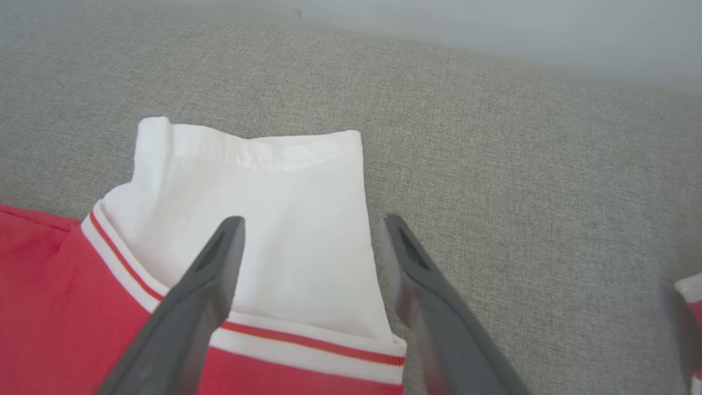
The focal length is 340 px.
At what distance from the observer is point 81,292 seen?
14.3 centimetres

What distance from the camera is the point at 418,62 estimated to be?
0.813 ft

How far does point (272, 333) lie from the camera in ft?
0.449

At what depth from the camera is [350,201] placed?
175 millimetres

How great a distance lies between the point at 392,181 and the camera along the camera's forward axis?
190 millimetres

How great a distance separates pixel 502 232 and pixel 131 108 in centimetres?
22.8

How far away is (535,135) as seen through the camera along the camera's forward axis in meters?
0.216

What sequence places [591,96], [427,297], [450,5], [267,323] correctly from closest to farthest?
1. [427,297]
2. [267,323]
3. [591,96]
4. [450,5]

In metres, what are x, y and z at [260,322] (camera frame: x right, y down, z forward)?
(-0.039, 0.053, 0.139)

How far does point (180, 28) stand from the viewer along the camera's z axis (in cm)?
25.4

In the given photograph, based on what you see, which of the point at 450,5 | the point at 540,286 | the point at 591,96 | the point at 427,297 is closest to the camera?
the point at 427,297

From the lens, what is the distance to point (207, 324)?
0.076 metres

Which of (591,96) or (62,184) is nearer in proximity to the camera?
(62,184)

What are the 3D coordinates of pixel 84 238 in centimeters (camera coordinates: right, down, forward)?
(-12.4, 1.9, 14.7)

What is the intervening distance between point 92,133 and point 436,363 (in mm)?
225

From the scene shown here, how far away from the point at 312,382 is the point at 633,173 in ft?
0.706

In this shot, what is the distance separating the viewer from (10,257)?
0.151 meters

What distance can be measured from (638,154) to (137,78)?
0.321 m

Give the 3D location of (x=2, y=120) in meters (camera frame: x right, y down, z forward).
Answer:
(-0.218, -0.049, 0.193)

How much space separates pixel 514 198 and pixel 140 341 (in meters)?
0.185

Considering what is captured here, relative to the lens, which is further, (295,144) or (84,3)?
(84,3)

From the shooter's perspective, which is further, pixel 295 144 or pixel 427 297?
pixel 295 144

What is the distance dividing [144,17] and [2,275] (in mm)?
212
